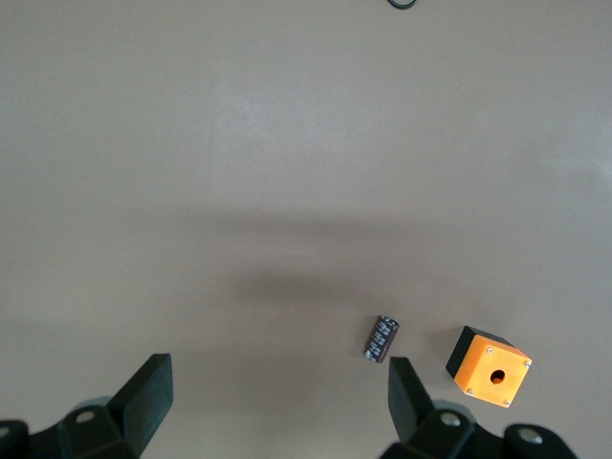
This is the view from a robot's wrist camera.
> Less than 1 metre between the lens and the surface at <361, 274>? Reply YES or NO.
YES
> What's the camera depth reading for the surface at <468, 325>? Give it in metres. A rough figure will do.
0.56 metres
> I want to know how far the orange box at <489, 367> is from the camera. Give it in metres. A rough figure will do.
0.51 metres
> How far does the small dark cylinder at <381, 338> lie from the point of view of this shot? Give it in metres. A rough figure will do.
0.53 metres
> Find the distance between the orange box at <489, 367> and the surface at <404, 26>. Give it in metres. A rough figure will do.
0.48 metres
> For this image, is the surface at <537, 75> less than 1 metre away from the camera? Reply YES or NO.
YES
> Estimate how far from the lens the surface at <336, 293> is. Give it in metres. A rough figure will do.
0.54 metres
